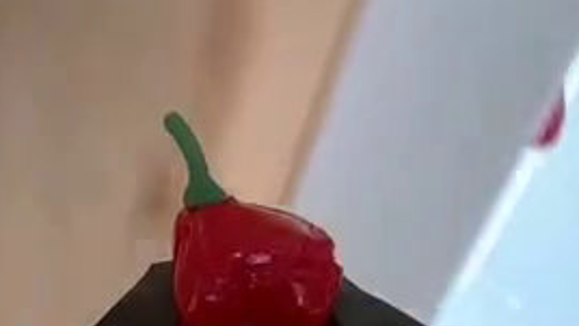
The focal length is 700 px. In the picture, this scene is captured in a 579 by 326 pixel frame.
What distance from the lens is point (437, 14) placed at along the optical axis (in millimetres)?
165

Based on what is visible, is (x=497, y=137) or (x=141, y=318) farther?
(x=497, y=137)

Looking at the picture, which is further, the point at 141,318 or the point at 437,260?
the point at 437,260

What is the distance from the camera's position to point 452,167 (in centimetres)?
16.2

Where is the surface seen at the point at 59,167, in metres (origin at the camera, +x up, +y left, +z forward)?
(-0.001, 0.051, 0.151)

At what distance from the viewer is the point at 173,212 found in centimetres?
18.3

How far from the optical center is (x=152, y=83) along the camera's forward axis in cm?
15.6

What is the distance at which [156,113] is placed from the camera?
16.2 cm

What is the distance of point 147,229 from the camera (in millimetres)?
180

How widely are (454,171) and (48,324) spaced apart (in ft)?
0.348

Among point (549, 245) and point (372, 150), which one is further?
point (549, 245)

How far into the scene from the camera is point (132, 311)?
8.4 cm

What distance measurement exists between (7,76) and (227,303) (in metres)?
0.076

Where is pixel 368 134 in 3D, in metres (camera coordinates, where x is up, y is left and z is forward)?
(0.007, -0.019, 0.181)

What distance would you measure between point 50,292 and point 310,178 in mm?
77

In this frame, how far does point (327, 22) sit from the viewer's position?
18.5cm

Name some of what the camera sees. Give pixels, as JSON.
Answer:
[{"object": "green stem", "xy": [199, 182]}]
